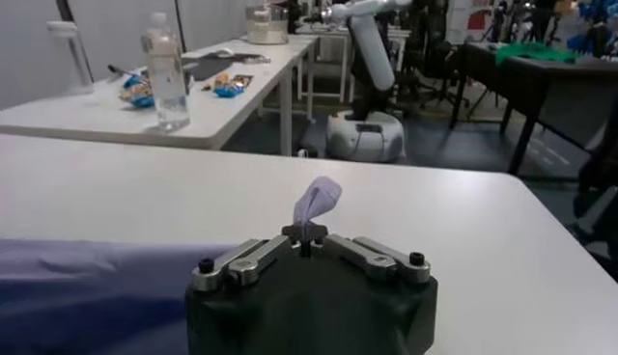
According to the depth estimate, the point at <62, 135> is 0.713m from the camera.
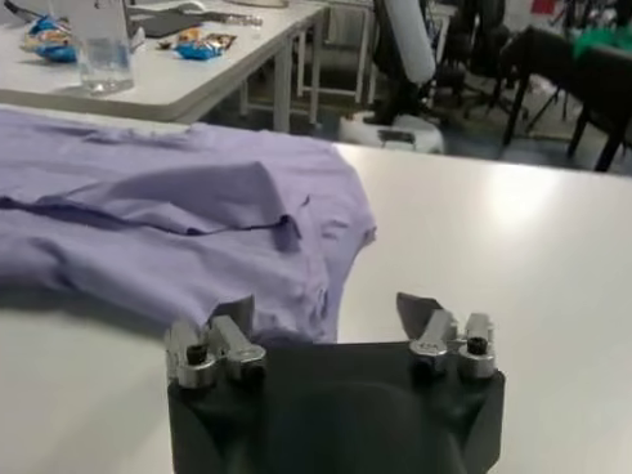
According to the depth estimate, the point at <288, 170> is 0.421m from the camera.
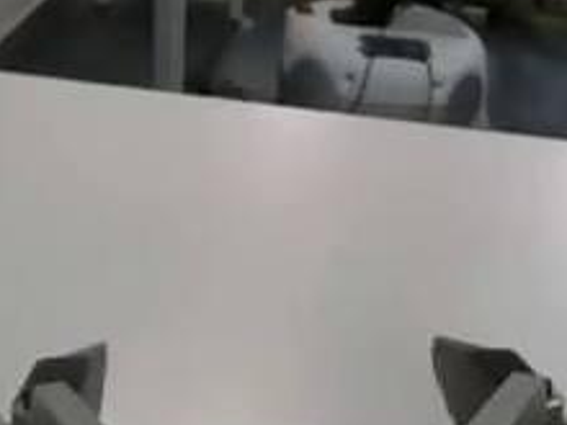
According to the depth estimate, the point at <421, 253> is 0.430m from the camera.
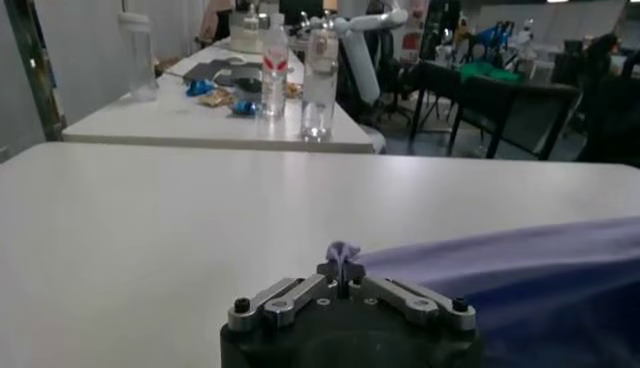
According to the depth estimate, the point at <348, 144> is 0.676m from the camera.
